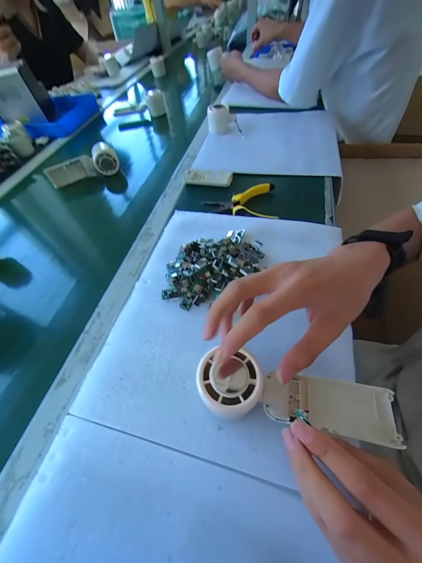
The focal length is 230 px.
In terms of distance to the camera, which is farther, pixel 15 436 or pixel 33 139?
pixel 15 436

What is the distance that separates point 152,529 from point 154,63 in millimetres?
1415

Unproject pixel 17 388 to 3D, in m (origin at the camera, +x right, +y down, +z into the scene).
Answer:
(-0.765, 0.420, 0.905)

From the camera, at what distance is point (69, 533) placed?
7.27 inches

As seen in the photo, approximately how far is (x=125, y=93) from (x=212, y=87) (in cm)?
47.1

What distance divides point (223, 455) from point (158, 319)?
0.155 m

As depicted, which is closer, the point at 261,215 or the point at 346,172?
the point at 261,215

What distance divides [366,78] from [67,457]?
892 millimetres

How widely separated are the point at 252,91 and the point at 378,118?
410 millimetres

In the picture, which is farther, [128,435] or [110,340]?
[110,340]

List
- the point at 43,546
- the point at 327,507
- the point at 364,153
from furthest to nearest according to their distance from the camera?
the point at 364,153 → the point at 43,546 → the point at 327,507

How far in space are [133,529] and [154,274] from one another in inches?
10.11

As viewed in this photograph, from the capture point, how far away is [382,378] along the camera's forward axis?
13.28 inches

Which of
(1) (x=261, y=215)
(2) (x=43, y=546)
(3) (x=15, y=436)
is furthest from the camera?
(3) (x=15, y=436)

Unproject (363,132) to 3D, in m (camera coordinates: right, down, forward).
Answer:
(0.450, -0.441, 0.678)

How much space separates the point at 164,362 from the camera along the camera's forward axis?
0.255 meters

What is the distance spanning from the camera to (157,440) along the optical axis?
0.701 ft

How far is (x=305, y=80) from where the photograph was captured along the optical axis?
0.619m

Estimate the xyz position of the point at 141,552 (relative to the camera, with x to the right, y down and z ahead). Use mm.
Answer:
(-54, 208, 176)

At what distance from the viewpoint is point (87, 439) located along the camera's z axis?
0.716 ft

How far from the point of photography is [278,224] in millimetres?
375

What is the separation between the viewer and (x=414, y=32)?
0.466 meters

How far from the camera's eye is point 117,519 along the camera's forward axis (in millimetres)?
188
